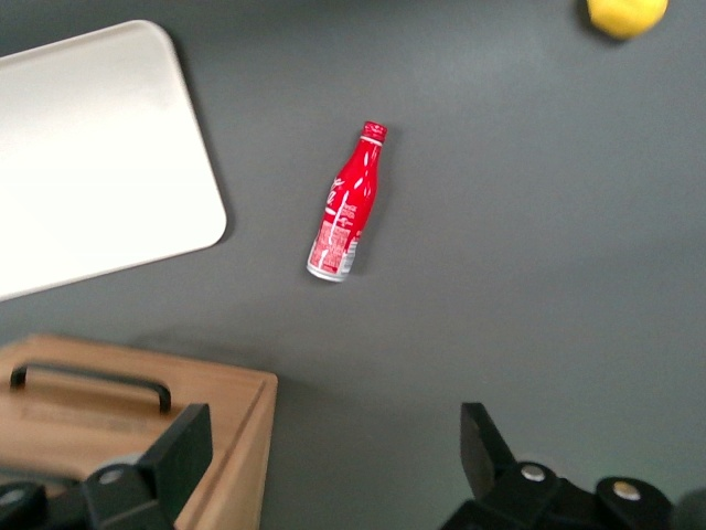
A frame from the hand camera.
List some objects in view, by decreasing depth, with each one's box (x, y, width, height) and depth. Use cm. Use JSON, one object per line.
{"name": "white tray", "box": [0, 21, 226, 279], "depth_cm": 51.9}
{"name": "red bottle", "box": [307, 121, 80, 161], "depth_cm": 49.3}
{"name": "wooden box", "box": [0, 336, 277, 194], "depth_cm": 40.1}

